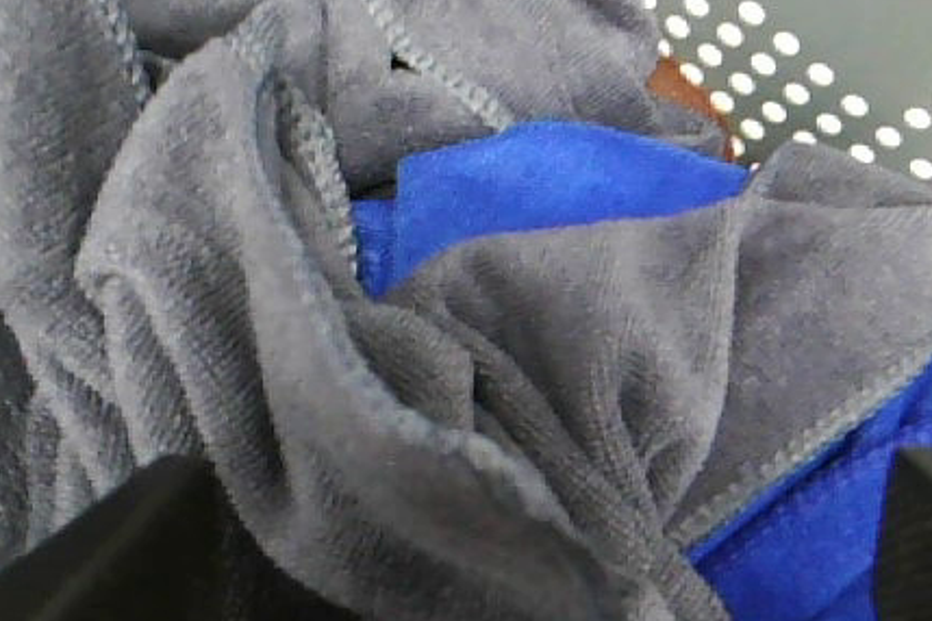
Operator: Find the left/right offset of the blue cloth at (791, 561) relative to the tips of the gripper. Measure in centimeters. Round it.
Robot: 5 right
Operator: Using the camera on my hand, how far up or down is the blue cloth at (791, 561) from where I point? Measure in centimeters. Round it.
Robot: 6 down
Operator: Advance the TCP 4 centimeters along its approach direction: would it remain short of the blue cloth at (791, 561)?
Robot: Yes.
